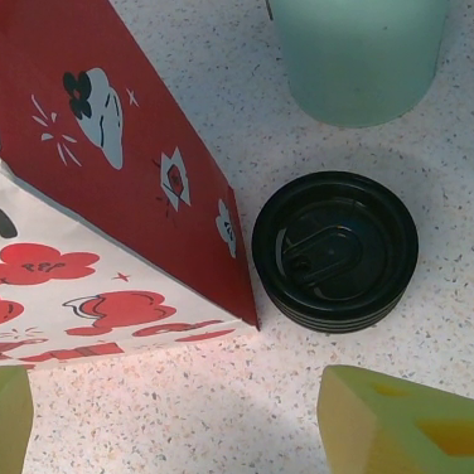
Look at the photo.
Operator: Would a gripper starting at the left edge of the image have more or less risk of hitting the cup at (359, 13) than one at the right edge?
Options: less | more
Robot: less
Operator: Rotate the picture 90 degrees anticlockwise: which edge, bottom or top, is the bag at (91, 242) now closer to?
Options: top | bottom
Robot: bottom
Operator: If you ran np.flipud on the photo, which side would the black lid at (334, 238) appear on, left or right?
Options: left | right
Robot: right
